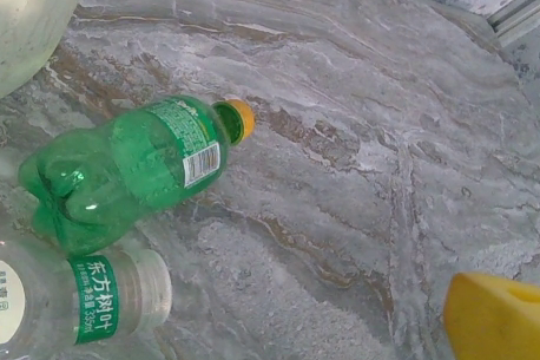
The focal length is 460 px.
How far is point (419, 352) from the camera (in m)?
0.338
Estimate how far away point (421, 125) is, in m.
0.475
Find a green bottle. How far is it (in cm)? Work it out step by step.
Location: (135, 169)
Opposite edges: (118, 116), (151, 212)
Size in the image = sqrt((151 - 118)^2 + (212 - 116)^2) = 102 px
True size: about 5.5 cm
Depth = focal length * true size / size in the image = 460 * 5.5 / 102 = 24.8 cm
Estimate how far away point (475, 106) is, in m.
0.546
